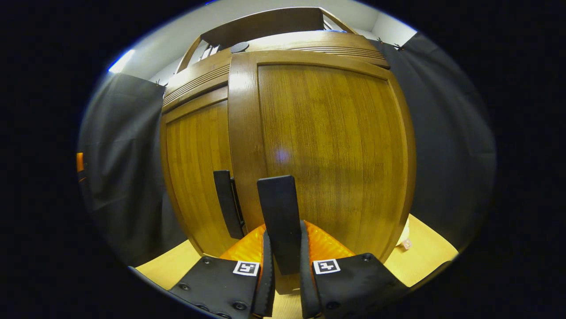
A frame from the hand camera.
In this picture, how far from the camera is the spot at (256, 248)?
approximately 82mm
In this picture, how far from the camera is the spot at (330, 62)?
approximately 134mm
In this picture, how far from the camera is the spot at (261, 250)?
approximately 79mm
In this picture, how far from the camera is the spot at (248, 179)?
approximately 135mm
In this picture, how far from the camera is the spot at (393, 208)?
approximately 153mm
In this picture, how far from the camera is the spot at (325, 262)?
approximately 60mm
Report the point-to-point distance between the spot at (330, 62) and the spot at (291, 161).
approximately 156mm
